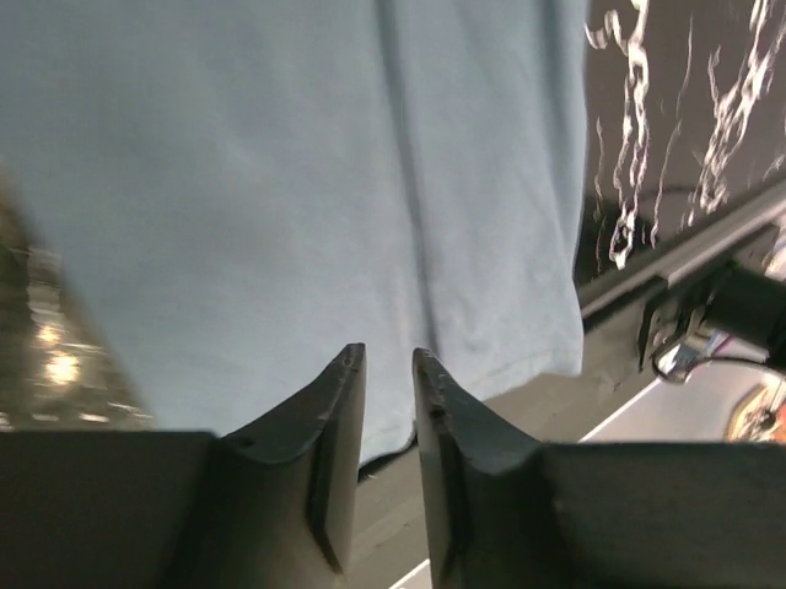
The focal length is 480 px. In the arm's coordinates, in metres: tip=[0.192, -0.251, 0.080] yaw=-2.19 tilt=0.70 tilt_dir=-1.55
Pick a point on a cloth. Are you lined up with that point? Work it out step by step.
Cloth: at (307, 183)
Spot straight below the gripper: (296, 281)
Offset right in the picture ≈ 0.008 m
Offset up in the picture ≈ 0.041 m
Picture right, in the arm's axes = (cos(yaw), sin(yaw)) = (cos(-2.19), sin(-2.19)) = (-0.580, -0.814)
Picture up, in the arm's axes = (-sin(yaw), cos(yaw)) = (0.814, -0.580)
Move = offset right × picture right + offset up × picture up = 0.008 × (-0.580, -0.814) + 0.041 × (0.814, -0.580) = (0.029, -0.030) m
Goal = tip + move = (0.192, -0.251) + (0.029, -0.030) = (0.221, -0.281) m
Distance to move = √(0.029² + (-0.030)²) = 0.042 m
Lined up (within 0.02 m)? 0.042 ≥ 0.02, so no
